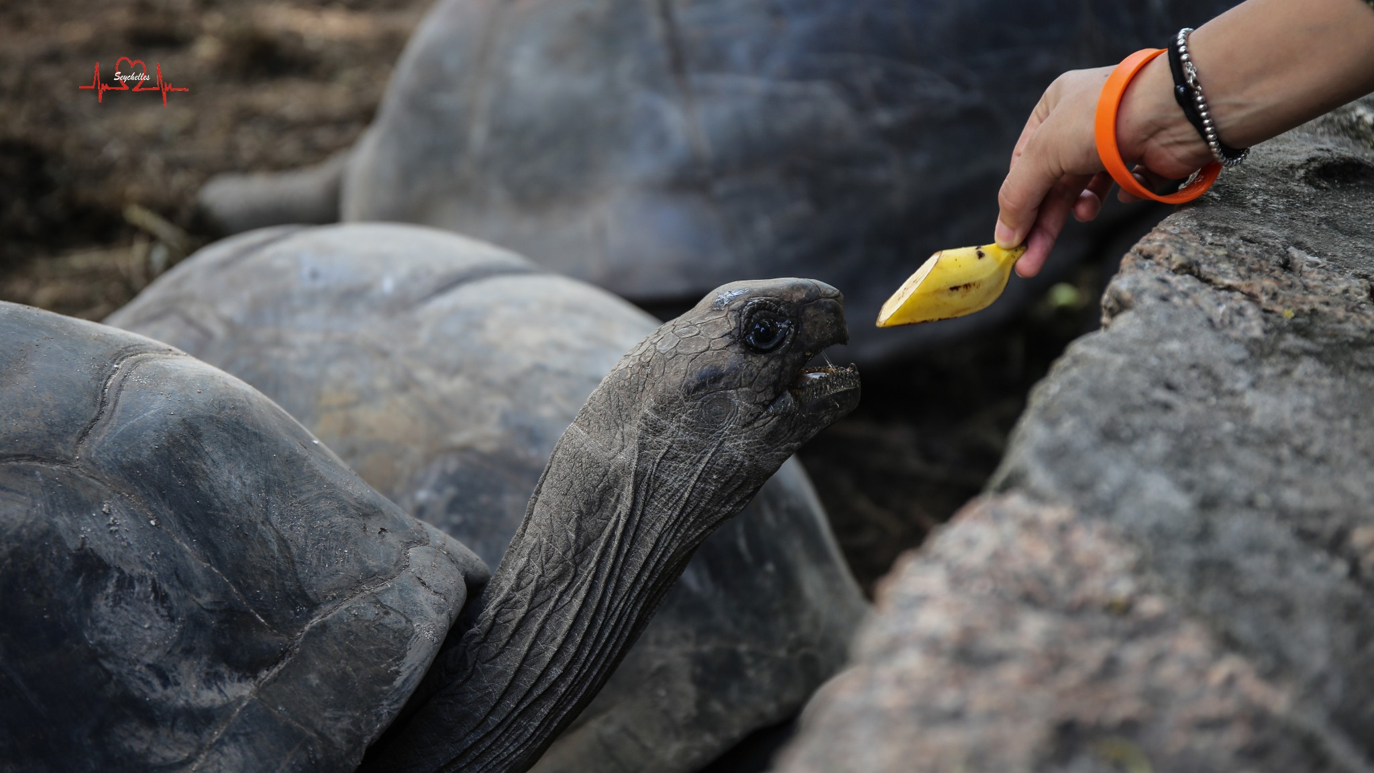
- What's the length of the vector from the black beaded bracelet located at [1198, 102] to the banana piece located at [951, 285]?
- 14.7 centimeters.
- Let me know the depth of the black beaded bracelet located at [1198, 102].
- 63.1 centimeters.
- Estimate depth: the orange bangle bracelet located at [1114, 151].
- 64.8 centimeters.
